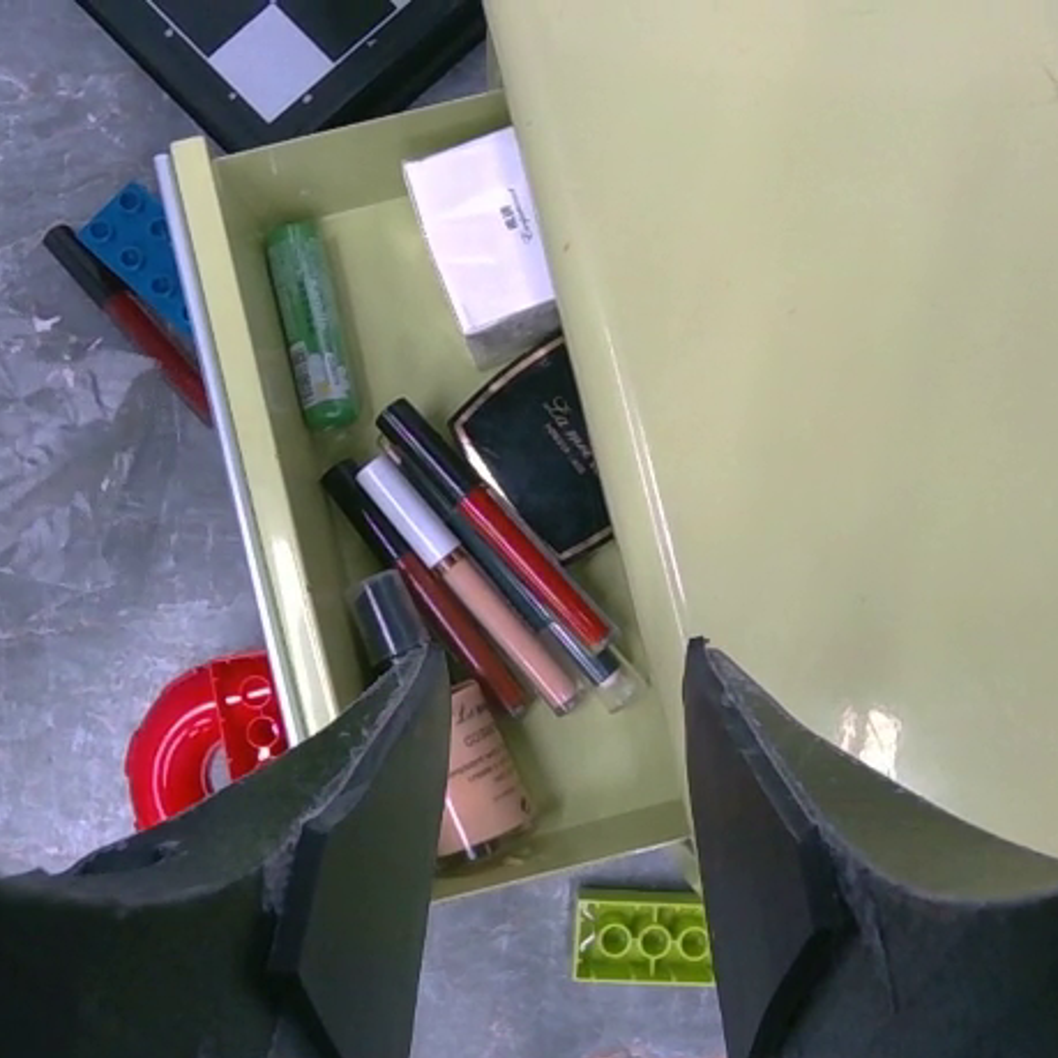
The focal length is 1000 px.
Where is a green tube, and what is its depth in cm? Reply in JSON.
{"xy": [298, 263], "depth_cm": 33.2}
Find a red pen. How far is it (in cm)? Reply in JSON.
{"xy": [420, 448], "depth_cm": 32.0}
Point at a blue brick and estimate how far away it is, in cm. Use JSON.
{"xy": [123, 236], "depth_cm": 38.2}
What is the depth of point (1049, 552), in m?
0.241
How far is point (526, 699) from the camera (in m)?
0.336
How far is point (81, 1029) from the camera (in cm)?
4.4
